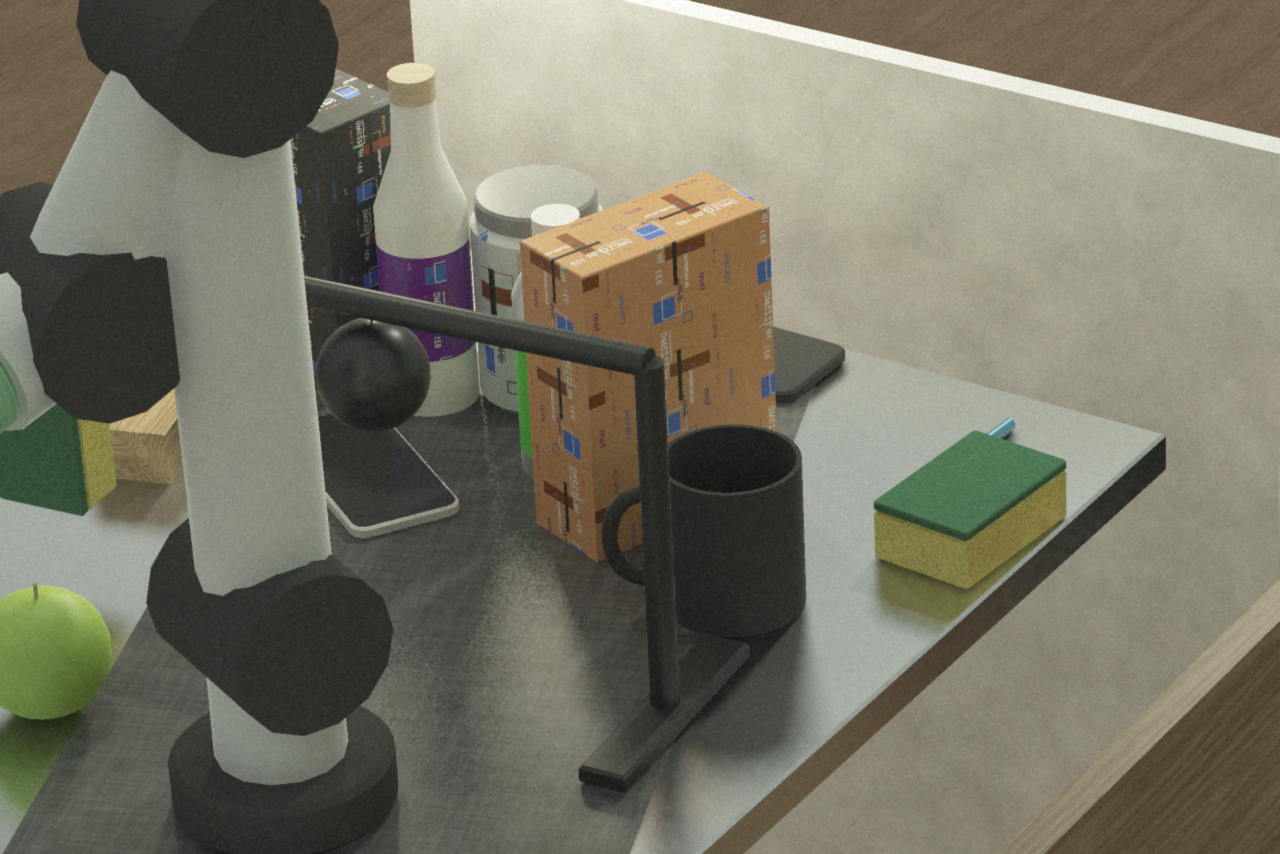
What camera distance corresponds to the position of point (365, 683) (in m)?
2.844

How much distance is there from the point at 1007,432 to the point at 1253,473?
0.235m

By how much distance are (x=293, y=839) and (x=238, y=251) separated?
357 millimetres

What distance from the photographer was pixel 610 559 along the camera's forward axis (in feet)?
10.027

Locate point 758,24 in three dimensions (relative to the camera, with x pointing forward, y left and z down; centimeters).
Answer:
(348.6, -8.1, -27.5)

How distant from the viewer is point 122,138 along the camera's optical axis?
8.780 feet

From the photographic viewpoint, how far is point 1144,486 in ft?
10.625

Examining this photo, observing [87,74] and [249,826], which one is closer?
[249,826]

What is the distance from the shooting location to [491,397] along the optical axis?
130.08 inches

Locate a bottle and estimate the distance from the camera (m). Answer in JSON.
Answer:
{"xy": [426, 234], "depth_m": 3.241}

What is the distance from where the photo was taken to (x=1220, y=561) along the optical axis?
345.1cm

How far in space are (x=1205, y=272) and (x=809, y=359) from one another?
26.8cm

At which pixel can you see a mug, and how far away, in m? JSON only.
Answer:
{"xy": [729, 530], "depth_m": 3.014}

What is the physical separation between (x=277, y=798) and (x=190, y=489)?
18.8 cm

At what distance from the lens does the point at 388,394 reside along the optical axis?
2.927 meters

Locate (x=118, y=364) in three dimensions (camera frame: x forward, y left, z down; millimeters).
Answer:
(2732, 279, -33)

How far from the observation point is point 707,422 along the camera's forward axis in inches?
123.82

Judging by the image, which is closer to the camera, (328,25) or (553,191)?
(328,25)

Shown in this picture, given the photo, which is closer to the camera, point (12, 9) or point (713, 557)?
point (713, 557)
